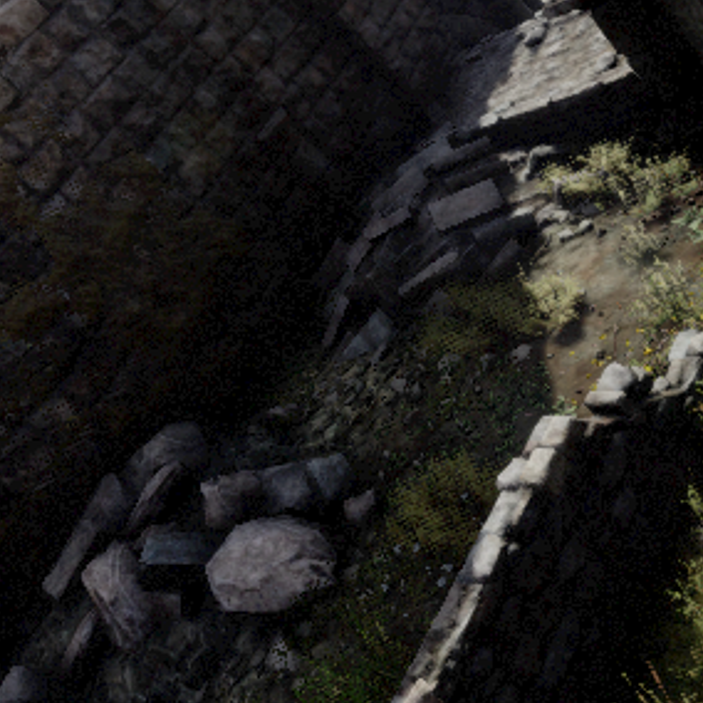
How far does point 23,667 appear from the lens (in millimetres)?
6960

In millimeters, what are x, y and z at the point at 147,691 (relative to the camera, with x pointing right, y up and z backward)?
(-1529, -2410, -6442)

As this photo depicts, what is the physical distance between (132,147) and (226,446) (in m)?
3.28

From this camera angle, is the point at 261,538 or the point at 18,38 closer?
the point at 261,538

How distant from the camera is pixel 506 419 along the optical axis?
6272 millimetres

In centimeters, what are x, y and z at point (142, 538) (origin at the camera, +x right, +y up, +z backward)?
(-176, -147, -699)

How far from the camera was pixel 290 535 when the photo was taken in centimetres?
638

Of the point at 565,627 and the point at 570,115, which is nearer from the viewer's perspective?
the point at 565,627

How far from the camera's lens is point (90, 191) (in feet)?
26.2

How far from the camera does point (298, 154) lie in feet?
30.9

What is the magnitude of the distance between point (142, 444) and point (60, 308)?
5.26 ft

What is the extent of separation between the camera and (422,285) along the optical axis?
794 centimetres

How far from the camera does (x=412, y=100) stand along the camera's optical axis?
34.0ft

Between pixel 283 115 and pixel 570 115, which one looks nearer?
pixel 570 115

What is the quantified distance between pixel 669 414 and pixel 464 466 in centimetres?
167

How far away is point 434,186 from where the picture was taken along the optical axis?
8812mm

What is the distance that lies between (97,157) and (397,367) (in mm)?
3796

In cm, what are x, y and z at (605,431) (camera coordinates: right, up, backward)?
(134, -38, -448)

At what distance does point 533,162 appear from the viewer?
8240 mm

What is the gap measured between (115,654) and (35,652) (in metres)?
0.97

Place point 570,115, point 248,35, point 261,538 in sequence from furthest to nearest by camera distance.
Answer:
point 248,35, point 570,115, point 261,538

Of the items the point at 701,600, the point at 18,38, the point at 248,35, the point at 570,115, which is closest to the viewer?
the point at 701,600

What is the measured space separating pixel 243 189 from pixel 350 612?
5029 mm
